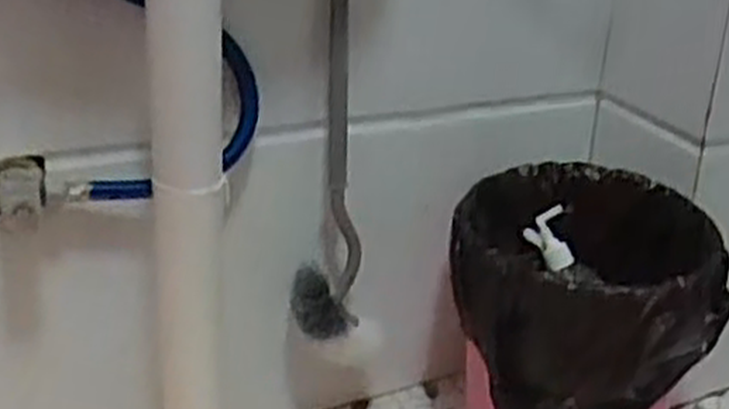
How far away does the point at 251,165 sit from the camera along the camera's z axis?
86.5 cm

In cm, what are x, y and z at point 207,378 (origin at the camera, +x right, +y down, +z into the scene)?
(-13.9, 15.5, 94.0)

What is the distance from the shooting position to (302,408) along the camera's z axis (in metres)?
1.01

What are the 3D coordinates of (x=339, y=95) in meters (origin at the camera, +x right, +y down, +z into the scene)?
(-0.022, -0.096, 0.896)

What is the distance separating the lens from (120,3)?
0.73 metres

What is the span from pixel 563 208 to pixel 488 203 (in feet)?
0.26

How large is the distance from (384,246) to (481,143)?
0.468 ft

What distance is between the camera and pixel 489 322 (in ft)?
2.90

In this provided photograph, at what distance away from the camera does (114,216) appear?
2.660 feet

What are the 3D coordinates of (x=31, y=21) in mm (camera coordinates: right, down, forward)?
(-230, -127, 725)

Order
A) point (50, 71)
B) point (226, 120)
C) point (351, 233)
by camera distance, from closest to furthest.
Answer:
1. point (50, 71)
2. point (226, 120)
3. point (351, 233)

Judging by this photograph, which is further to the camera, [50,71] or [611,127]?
[611,127]

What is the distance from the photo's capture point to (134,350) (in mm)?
891

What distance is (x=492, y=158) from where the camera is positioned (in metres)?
1.00

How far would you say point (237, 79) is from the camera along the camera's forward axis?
81.3cm

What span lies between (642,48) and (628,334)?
1.329 feet

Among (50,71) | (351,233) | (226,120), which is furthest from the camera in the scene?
(351,233)

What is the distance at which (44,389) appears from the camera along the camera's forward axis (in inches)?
34.44

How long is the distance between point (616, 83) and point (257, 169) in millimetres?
442

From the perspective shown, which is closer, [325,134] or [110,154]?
[110,154]

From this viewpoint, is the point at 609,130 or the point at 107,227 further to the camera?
the point at 609,130

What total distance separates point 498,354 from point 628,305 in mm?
137

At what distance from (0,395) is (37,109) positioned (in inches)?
9.67
